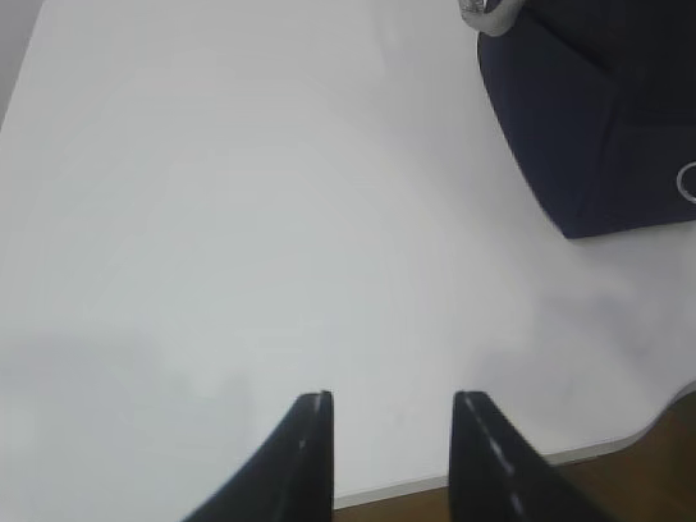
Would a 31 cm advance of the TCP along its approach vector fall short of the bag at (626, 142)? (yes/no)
No.
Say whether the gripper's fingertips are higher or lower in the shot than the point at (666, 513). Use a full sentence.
The gripper's fingertips are higher in the shot.
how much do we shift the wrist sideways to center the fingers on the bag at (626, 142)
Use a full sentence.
Measured sideways from the fingers, the position of the bag at (626, 142) is 12.9 cm to the right.
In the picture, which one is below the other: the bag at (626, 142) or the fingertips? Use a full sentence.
The fingertips appear below the bag at (626, 142) in the picture.
